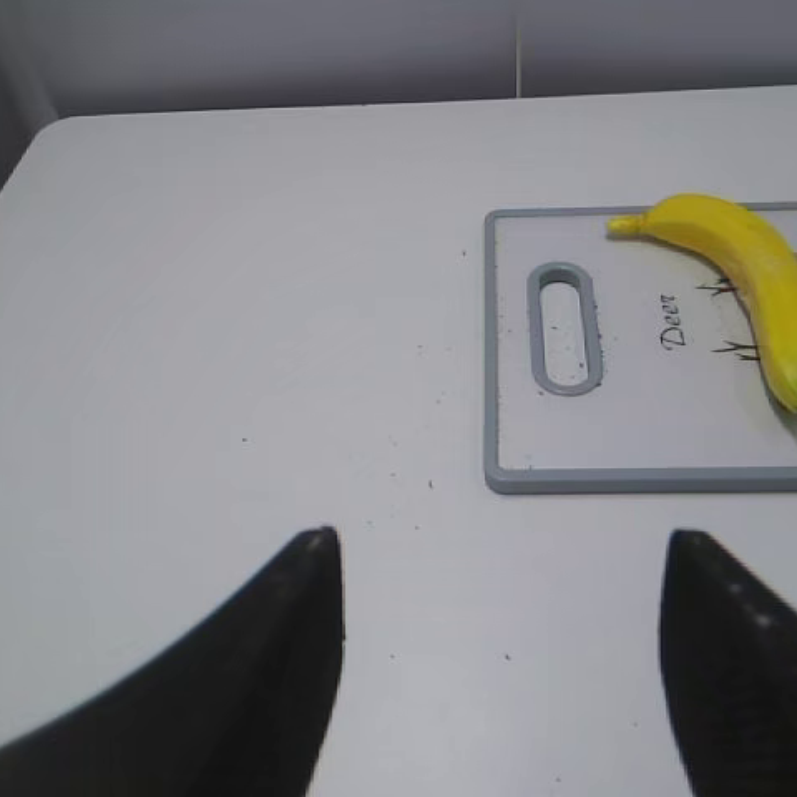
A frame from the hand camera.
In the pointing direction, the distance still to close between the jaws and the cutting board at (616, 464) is two hundred seventy-five millimetres.
